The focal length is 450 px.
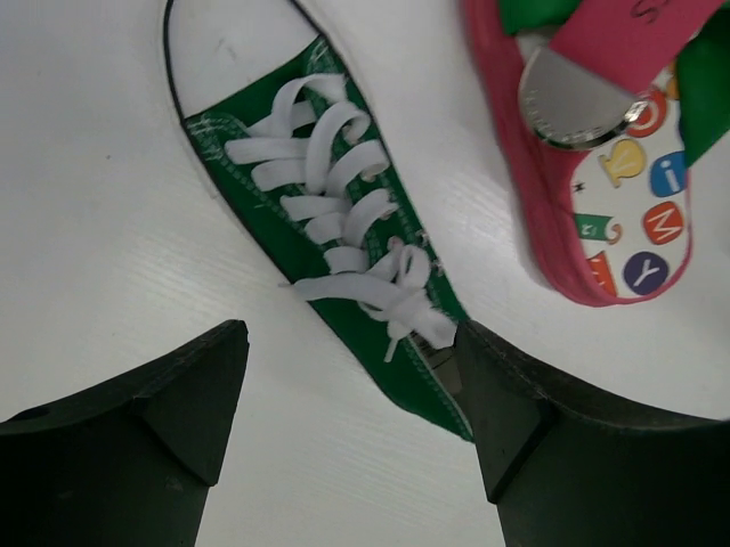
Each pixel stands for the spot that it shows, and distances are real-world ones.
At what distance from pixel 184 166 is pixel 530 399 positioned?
0.708ft

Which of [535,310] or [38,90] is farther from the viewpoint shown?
[535,310]

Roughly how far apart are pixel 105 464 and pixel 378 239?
0.428 feet

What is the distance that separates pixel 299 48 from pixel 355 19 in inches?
2.24

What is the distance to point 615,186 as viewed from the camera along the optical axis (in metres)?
0.229

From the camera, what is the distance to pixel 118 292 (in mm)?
250

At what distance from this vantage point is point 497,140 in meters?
0.251

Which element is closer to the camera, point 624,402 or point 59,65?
point 624,402

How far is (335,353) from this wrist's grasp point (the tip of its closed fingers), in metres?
0.129

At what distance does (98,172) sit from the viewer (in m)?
0.232

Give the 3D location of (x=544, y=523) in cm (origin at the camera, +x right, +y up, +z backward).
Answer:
(3.1, -4.3, -7.9)

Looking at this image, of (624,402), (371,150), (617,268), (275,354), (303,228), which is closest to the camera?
(624,402)

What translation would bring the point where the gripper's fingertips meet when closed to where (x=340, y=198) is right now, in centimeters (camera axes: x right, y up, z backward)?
(-0.6, 5.0, -3.6)

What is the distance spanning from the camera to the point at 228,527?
300 mm

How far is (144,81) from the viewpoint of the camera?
0.223m

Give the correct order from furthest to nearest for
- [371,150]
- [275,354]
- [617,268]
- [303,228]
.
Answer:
[275,354] > [617,268] > [303,228] > [371,150]

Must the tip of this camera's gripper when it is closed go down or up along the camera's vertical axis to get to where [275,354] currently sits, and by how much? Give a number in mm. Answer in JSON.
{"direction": "down", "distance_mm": 29}

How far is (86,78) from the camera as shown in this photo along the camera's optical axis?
22.0 cm

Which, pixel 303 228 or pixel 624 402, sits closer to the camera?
pixel 624 402

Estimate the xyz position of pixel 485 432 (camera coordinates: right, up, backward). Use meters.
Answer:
(0.031, -0.040, -0.116)

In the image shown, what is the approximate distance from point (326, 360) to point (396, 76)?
0.167 metres

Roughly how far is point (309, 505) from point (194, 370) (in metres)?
0.237

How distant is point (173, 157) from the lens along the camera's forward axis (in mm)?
234

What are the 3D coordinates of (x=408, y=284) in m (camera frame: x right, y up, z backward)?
(0.016, -0.002, -0.181)

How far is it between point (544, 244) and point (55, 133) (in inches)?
10.46

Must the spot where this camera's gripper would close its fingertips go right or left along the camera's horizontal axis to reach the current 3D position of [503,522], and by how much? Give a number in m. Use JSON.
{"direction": "right", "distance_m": 0.037}

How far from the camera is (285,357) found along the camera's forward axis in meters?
0.272
